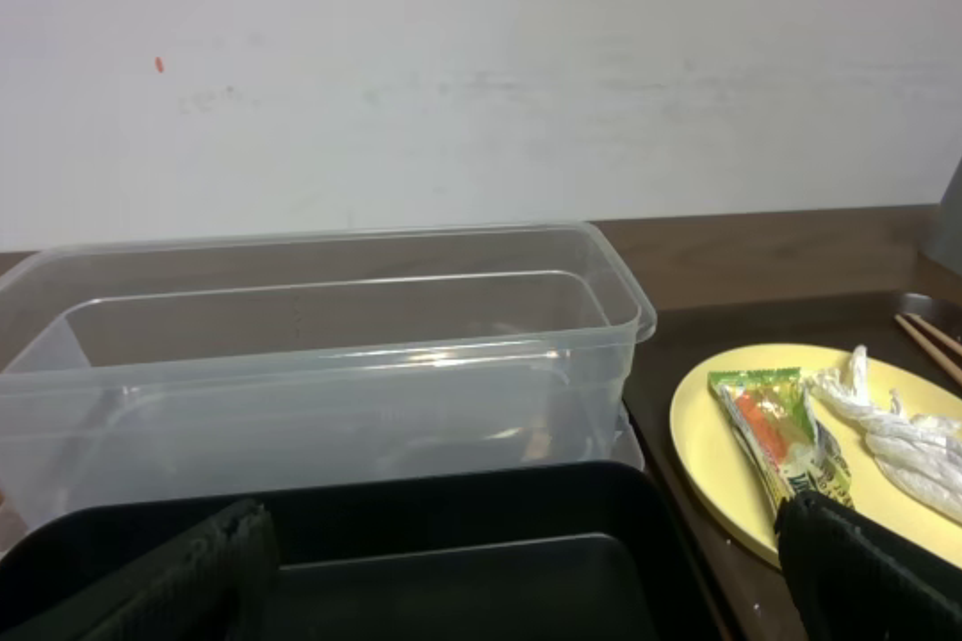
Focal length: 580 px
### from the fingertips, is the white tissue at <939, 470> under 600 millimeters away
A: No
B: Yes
B: Yes

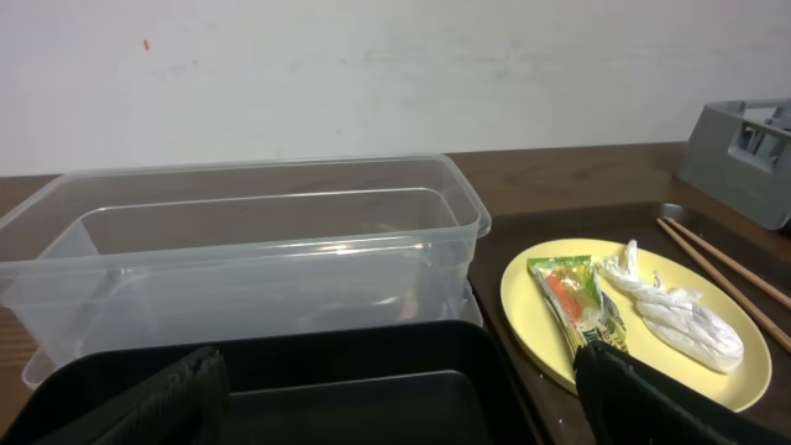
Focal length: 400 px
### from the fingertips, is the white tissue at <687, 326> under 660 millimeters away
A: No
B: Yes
B: Yes

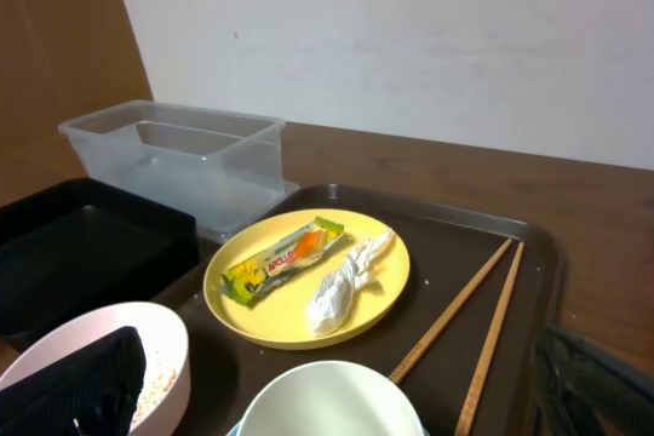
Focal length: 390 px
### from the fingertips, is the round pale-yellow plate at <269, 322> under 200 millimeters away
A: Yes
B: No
B: No

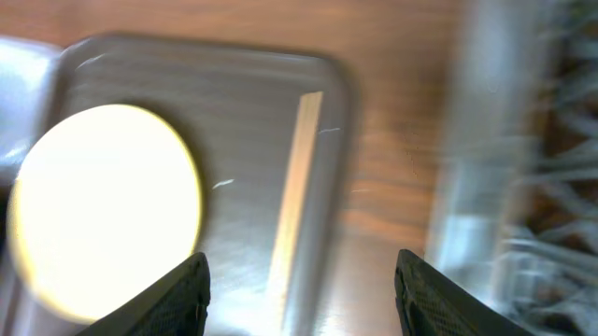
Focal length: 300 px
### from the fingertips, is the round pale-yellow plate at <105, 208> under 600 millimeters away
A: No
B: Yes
B: Yes

